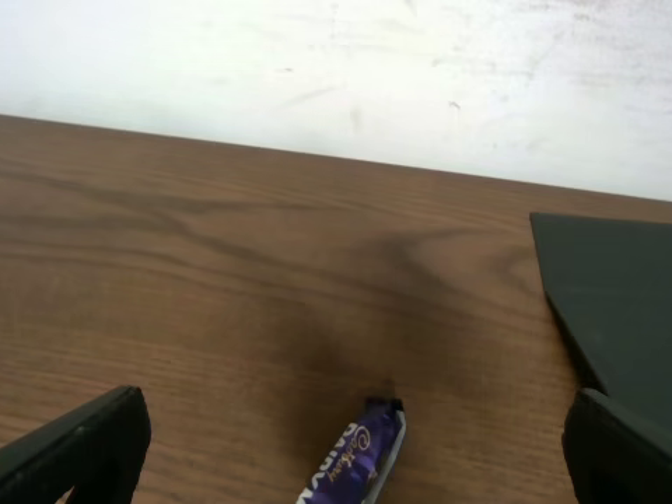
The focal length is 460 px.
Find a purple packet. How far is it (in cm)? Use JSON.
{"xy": [354, 469], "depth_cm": 24.3}
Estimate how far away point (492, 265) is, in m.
0.36
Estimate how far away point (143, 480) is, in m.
0.26
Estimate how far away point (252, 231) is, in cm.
37.2
